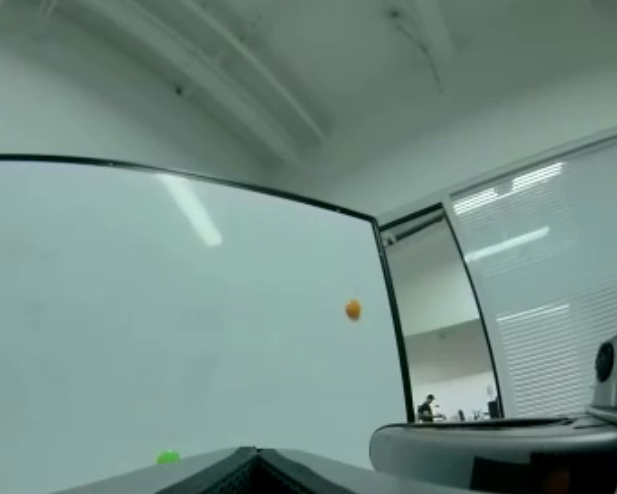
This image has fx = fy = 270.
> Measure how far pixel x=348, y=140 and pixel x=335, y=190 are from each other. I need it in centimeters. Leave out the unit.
49.4
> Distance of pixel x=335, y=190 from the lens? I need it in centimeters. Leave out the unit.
213.9
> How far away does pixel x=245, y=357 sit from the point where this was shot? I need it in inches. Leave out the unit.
13.4
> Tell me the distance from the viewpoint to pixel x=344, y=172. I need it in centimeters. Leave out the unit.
216.6
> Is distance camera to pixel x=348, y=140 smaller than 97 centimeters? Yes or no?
No.
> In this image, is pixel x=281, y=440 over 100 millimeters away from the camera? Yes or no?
Yes.
